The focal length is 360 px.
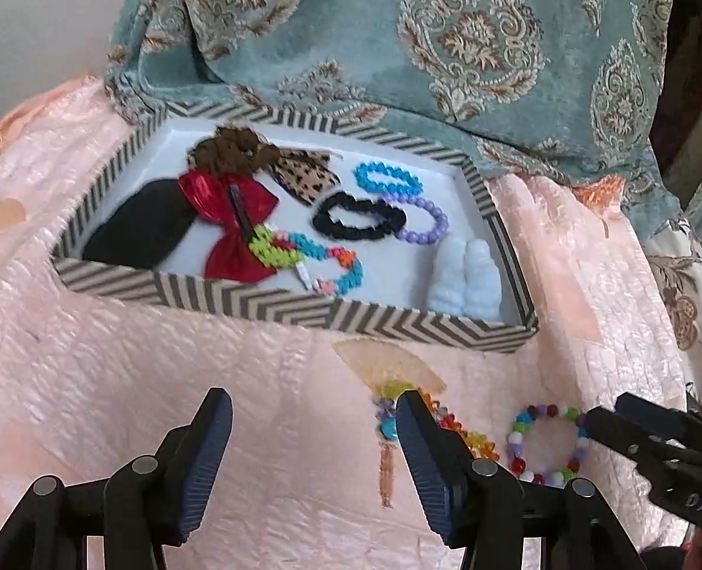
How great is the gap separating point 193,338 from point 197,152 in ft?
0.491

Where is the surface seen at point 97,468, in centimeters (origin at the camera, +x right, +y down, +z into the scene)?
(-12.7, 9.1, 12.9)

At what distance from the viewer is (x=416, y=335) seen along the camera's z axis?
8.81 inches

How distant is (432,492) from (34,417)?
0.667 ft

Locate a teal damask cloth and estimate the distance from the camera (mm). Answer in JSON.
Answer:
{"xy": [433, 45], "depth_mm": 371}

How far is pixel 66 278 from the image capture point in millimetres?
173

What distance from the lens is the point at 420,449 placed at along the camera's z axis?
89 mm

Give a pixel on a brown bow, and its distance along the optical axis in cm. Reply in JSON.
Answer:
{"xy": [230, 152], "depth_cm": 25.6}

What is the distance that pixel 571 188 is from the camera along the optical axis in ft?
1.491

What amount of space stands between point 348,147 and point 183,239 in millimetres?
202

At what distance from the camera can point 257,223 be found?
0.249 m

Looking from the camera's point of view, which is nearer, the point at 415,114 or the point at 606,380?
the point at 606,380

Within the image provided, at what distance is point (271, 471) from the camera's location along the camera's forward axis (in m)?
0.158

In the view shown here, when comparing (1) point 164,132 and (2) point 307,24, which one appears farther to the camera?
(2) point 307,24

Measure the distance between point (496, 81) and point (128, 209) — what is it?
0.458 meters

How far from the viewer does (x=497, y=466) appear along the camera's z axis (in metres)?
0.075

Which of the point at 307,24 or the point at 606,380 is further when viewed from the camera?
the point at 307,24

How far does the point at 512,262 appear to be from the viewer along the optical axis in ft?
0.883

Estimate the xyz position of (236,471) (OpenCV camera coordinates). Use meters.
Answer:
(-0.055, 0.092, 0.152)

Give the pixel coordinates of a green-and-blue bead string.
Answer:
(311,259)
